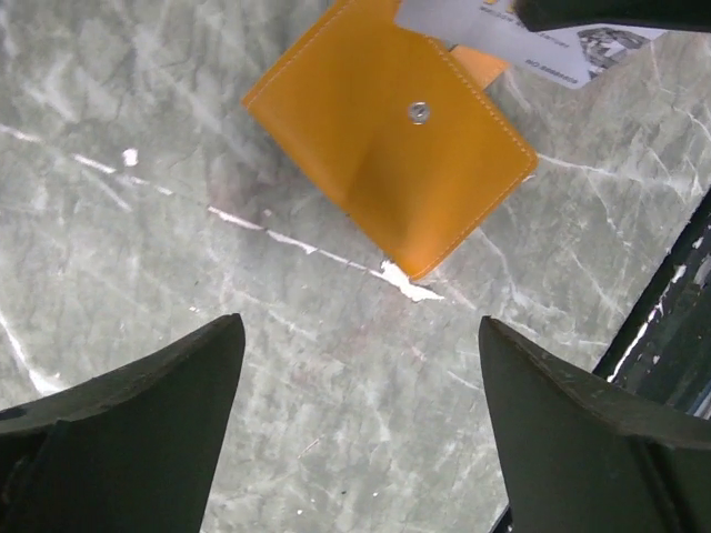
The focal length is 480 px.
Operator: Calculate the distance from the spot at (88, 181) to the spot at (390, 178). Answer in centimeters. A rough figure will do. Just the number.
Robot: 13
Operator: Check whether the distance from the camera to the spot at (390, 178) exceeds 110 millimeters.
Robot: Yes
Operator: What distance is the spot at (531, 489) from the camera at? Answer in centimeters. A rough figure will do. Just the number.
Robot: 10
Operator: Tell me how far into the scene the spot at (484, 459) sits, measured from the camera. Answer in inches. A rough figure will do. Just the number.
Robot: 11
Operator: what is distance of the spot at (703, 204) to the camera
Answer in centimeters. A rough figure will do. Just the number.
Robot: 23
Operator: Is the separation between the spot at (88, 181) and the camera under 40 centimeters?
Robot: Yes
